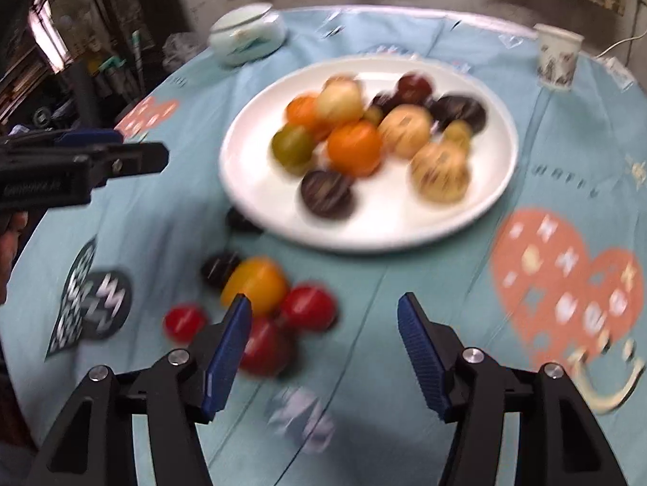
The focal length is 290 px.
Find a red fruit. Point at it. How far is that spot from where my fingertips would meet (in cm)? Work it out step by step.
Where the fingertips would meet: pixel (329, 305), depth: about 12.9 cm
Red fruit: pixel (310, 308), depth: about 16.3 cm
Ahead = object depth - fingertip depth = 16.3 - 12.9 = 3.4 cm
Right of the fingertips: about -1.0 cm
Down from the fingertips: about 1.1 cm
Distance = sqrt(ahead^2 + right^2 + down^2) = sqrt(3.4^2 + (-1.0)^2 + 1.1^2) = 3.7 cm
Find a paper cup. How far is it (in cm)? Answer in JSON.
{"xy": [549, 64], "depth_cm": 25.5}
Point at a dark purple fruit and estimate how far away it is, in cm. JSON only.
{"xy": [217, 267], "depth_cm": 18.8}
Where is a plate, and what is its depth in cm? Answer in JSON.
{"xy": [390, 217], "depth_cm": 20.6}
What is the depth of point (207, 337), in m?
0.09
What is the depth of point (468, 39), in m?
0.37
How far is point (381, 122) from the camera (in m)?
0.23
